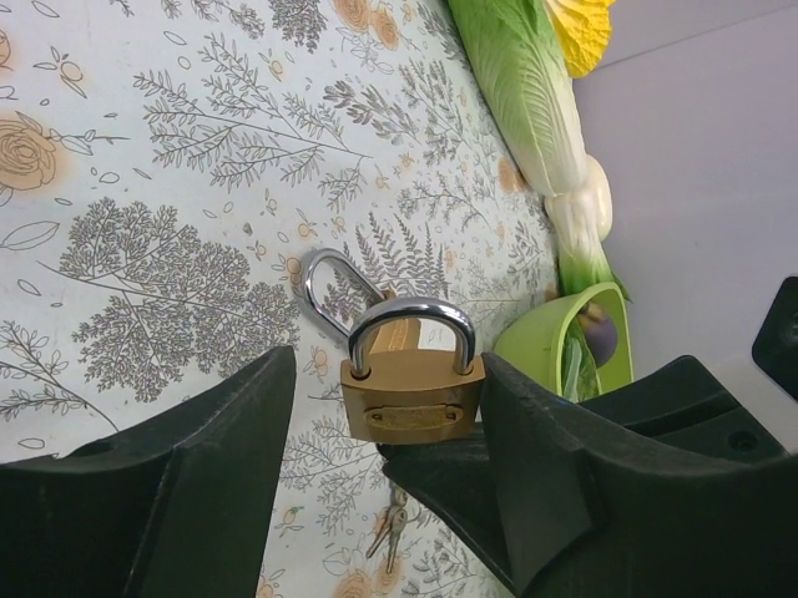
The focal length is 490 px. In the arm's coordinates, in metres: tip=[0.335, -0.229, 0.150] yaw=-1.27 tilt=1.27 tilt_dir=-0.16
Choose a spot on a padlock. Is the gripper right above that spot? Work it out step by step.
Padlock: at (412, 395)
Going straight down, the gripper lands at: (384, 362)
Gap right in the image ≈ -0.008 m (measured parallel to the ground, though from here the point appears right of the landing spot)
Gap up in the image ≈ -0.010 m
Image right, in the arm's axes = (cos(yaw), sin(yaw)) = (cos(-1.27), sin(-1.27)) = (0.296, -0.955)
Image up, in the arm's axes = (-sin(yaw), cos(yaw)) = (0.955, 0.296)
Move = gap right × image right + gap up × image up = -0.008 × (0.296, -0.955) + (-0.010) × (0.955, 0.296) = (-0.012, 0.005) m
New position = tip + move = (0.335, -0.229) + (-0.012, 0.005) = (0.323, -0.224) m
Length of the move = √((-0.012)² + 0.005²) = 0.013 m
Lined up (within 0.02 m)? 0.013 < 0.02, so yes
